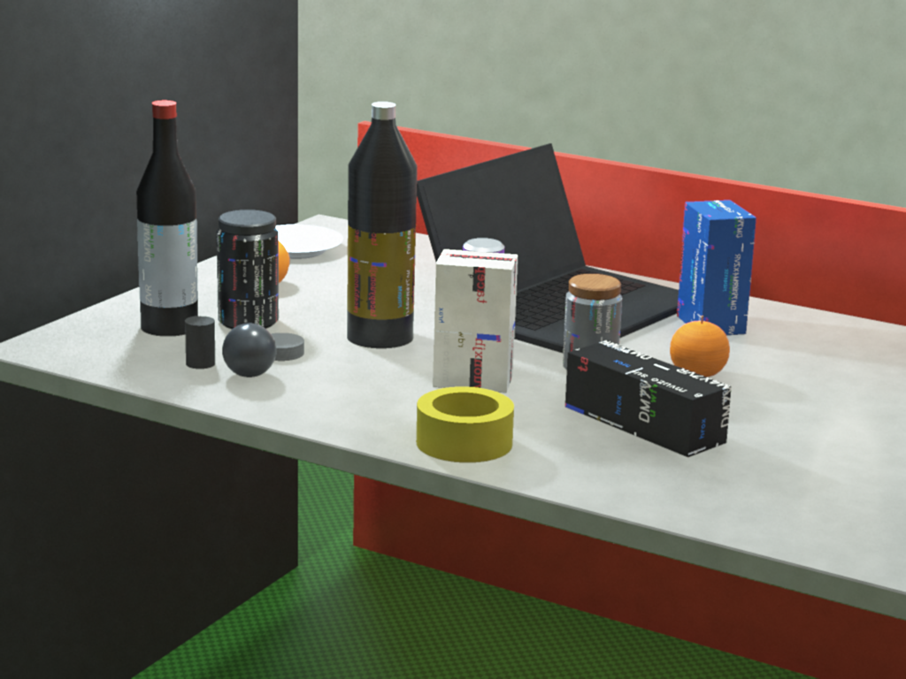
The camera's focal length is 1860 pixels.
the plate near x=307, y=240 camera depth: 283 centimetres
the cap near x=288, y=346 camera depth: 235 centimetres
the jar near x=248, y=269 camera depth: 242 centimetres
the spot at pixel x=520, y=222 camera depth: 263 centimetres
the box near x=474, y=320 camera depth: 224 centimetres
